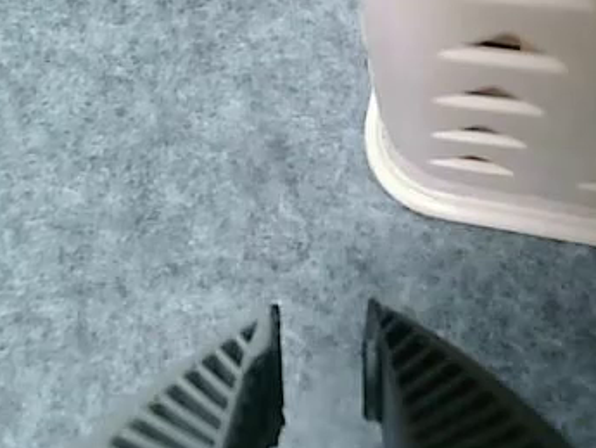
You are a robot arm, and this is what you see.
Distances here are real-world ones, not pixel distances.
Operator: For the log: distance between the spot at [69, 391] and the spot at [474, 234]? Answer in a sentence.
Robot: In the real scene, the spot at [69, 391] and the spot at [474, 234] are separated by 0.081 m, point to point.
Operator: Of the spot at [488, 332] and the spot at [505, 146], which is a longer way from the camera? Answer in a sentence.
Robot: Between the spot at [488, 332] and the spot at [505, 146], the object deeper in the scene is the spot at [488, 332].
Operator: camera to the spot at [545, 296] distance pls
Answer in a sentence.
Robot: The spot at [545, 296] is at a depth of 0.144 m.
Operator: depth of the spot at [474, 234]
Answer in a sentence.
Robot: Measured from the camera, the spot at [474, 234] is 0.147 m away.
Operator: I'd like the distance from the camera to the spot at [114, 170]. Answer in a sentence.
Robot: The camera sees the spot at [114, 170] at a depth of 0.156 m.
Operator: How far is the spot at [113, 268] from where the picture was taken? Answer in a sentence.
Robot: The depth of the spot at [113, 268] is 0.153 m.
Operator: Distance between the spot at [505, 146] and the spot at [114, 170] please
Answer in a sentence.
Robot: The 3D distance between the spot at [505, 146] and the spot at [114, 170] comes to 0.078 m.
Operator: How far away from the viewer does the spot at [69, 391] sit? Answer in a sentence.
Robot: The picture puts the spot at [69, 391] at a depth of 0.150 m.
